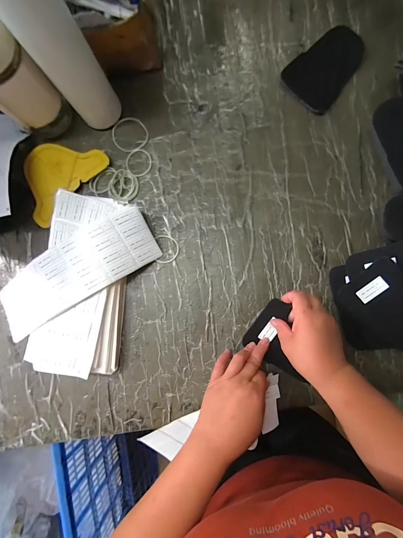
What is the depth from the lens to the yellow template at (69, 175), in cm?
40.2
